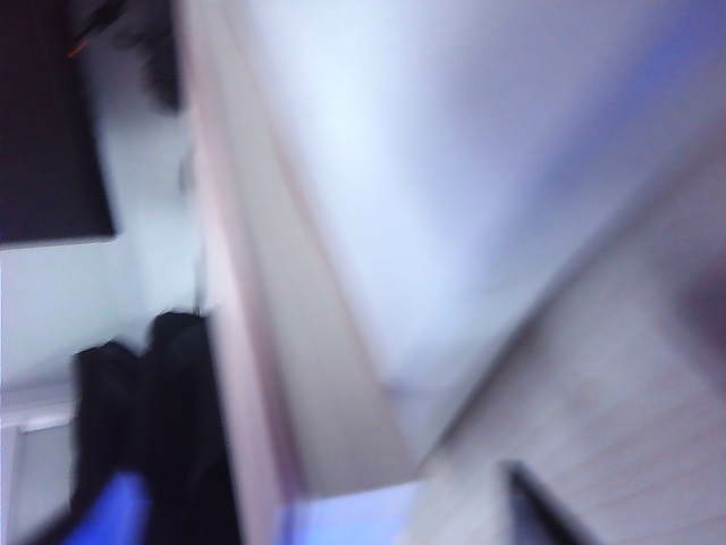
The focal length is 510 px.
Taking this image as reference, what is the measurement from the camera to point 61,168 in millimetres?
422

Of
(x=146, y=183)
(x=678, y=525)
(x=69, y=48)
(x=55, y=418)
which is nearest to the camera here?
(x=678, y=525)

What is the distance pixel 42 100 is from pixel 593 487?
41.8cm

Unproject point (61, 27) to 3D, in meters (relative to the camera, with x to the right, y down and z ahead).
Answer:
(-0.201, -0.159, 0.338)

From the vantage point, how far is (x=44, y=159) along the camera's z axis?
41.1cm

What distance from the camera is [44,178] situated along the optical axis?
0.426 meters

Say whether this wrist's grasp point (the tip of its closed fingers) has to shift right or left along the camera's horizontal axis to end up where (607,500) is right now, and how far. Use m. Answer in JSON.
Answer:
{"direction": "right", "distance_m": 0.062}

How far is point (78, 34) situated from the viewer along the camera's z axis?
0.349m

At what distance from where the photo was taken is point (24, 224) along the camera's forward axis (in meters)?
0.458

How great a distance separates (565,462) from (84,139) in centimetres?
41.9

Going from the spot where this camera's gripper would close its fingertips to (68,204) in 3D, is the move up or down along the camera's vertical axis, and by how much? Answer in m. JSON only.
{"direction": "up", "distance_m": 0.095}

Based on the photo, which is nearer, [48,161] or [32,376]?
[48,161]

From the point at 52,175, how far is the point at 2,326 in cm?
41.4

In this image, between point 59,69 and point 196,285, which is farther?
point 196,285

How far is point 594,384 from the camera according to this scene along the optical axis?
4.45 inches

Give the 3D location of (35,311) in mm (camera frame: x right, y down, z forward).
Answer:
(-461, 56, 716)

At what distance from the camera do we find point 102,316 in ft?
2.529

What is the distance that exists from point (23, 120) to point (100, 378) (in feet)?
0.665

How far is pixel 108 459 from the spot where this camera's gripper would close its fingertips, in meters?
0.349

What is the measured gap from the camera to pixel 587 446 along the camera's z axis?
11.9cm

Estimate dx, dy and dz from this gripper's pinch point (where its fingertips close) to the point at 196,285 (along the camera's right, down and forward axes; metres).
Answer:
(-0.235, -0.016, 0.635)

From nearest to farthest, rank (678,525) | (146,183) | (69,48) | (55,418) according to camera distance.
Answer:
(678,525) < (69,48) < (146,183) < (55,418)

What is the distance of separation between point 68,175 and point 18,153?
1.52 inches

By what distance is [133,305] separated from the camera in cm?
75.8

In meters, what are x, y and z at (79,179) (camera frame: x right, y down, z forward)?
(-0.244, -0.076, 0.436)

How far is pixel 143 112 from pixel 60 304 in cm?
37.2

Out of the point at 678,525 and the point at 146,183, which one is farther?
the point at 146,183
